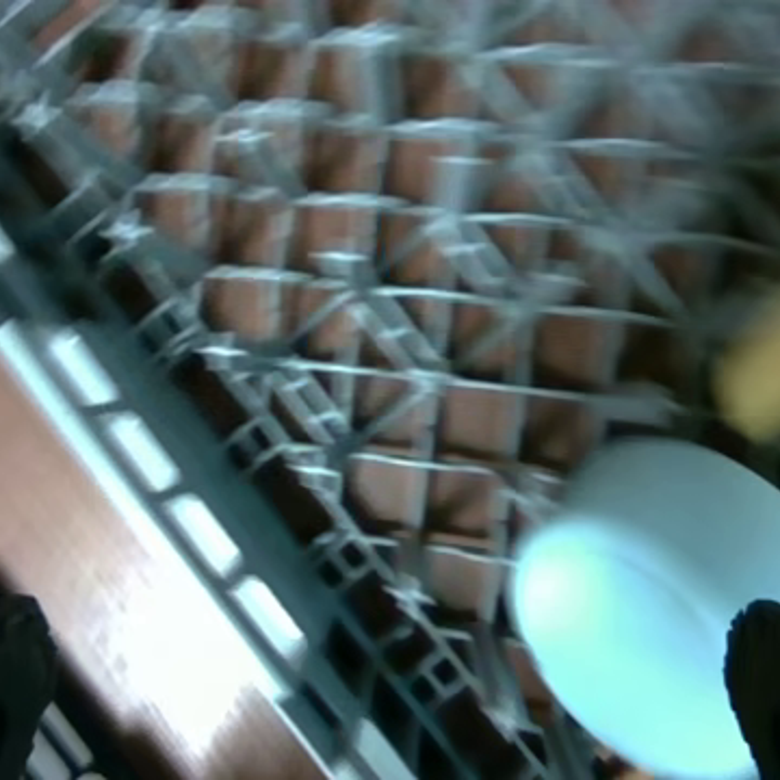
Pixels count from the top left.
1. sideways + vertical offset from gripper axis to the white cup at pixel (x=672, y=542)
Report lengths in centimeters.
9 right, 7 down
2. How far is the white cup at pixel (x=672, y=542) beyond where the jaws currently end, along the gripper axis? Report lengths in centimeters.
11
